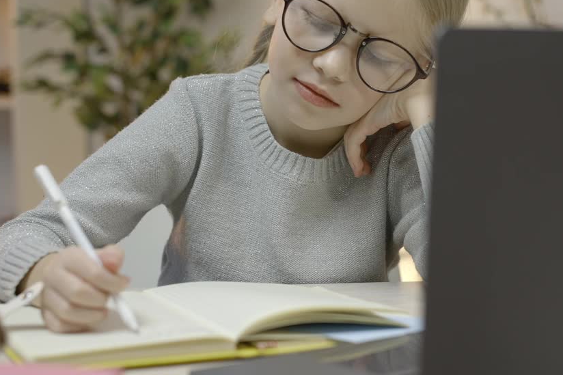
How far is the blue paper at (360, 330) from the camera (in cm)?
75.2
